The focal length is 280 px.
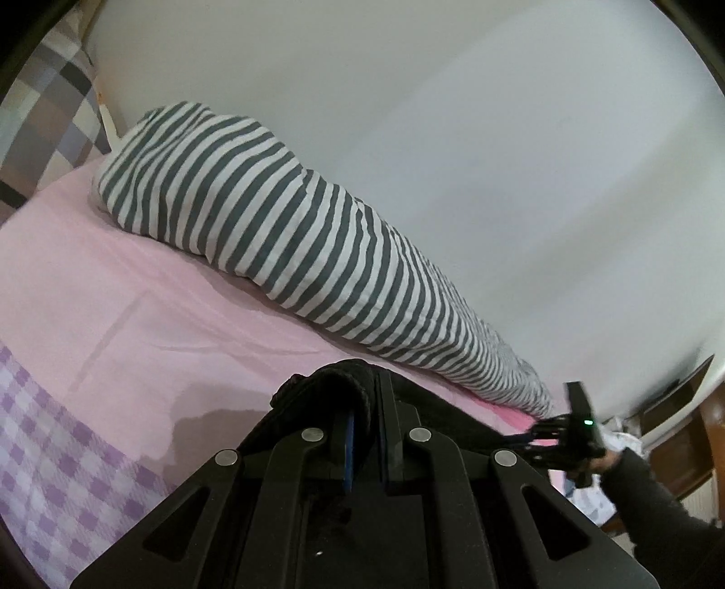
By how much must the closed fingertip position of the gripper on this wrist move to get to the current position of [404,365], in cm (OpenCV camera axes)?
(5.3, 4.2, 22.4)

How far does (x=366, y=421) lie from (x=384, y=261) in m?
0.198

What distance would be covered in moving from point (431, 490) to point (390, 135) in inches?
15.29

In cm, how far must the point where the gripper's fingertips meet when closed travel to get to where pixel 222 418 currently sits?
12.2

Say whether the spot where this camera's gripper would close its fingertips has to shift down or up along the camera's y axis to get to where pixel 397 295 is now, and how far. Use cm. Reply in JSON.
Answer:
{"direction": "up", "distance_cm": 4.5}

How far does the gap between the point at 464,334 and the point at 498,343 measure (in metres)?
0.175

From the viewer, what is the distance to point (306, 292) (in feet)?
0.773

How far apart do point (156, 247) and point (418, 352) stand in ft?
0.990

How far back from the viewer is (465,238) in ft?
1.387

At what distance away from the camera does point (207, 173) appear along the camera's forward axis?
0.580ft

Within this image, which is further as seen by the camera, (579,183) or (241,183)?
(579,183)

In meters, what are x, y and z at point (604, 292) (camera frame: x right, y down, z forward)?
(0.563, -0.033, 0.474)

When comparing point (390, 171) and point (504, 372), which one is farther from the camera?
point (504, 372)

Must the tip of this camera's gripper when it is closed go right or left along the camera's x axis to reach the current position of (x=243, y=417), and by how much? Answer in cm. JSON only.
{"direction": "left", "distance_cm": 9.1}

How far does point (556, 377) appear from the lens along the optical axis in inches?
27.04

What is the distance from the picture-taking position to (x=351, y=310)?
0.836 feet

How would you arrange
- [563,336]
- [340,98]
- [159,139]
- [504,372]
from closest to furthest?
[159,139] → [340,98] → [504,372] → [563,336]

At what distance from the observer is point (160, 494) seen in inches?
4.32

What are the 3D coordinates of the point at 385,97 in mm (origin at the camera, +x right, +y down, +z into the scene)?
(29, -275, 293)

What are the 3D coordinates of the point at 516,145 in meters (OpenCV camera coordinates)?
(0.225, -0.237, 0.317)

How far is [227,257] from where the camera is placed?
0.206m

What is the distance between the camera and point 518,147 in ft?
1.046

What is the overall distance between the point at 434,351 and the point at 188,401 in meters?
0.267

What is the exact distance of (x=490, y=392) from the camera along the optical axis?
0.415 m

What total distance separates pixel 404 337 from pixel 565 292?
1.441 feet

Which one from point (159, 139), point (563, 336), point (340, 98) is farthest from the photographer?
point (563, 336)

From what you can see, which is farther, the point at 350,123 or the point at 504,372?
the point at 504,372
